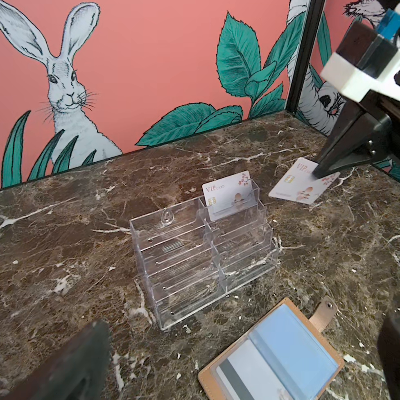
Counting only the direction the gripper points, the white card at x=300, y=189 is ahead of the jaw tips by 21.4 centimeters.
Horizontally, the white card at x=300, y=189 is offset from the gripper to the right.
